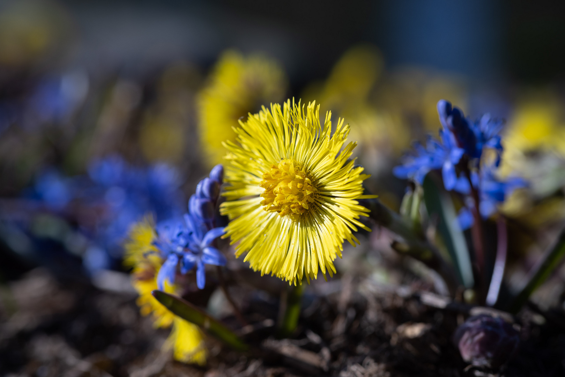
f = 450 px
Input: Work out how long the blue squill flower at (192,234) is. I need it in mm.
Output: around 22 mm
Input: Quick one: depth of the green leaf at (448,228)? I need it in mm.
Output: around 91 mm
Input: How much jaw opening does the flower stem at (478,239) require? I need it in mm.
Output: around 2 mm
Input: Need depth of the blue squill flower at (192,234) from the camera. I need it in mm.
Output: around 72 mm
